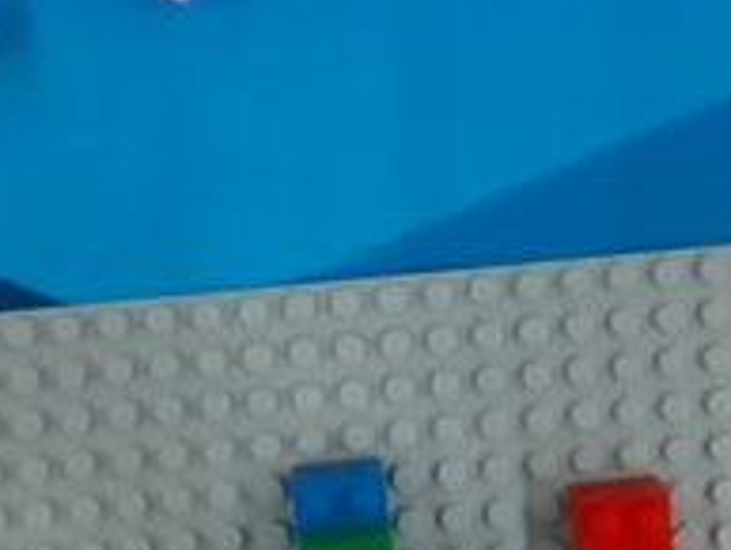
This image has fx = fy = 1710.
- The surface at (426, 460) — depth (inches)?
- It's about 12.0 inches away.
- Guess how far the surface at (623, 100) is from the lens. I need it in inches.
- Looks like 11.6 inches.
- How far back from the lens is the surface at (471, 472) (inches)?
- 12.0 inches from the camera.
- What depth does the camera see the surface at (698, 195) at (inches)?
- Estimated at 11.7 inches.
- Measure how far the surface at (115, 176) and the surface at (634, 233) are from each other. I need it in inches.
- They're about 3.6 inches apart.
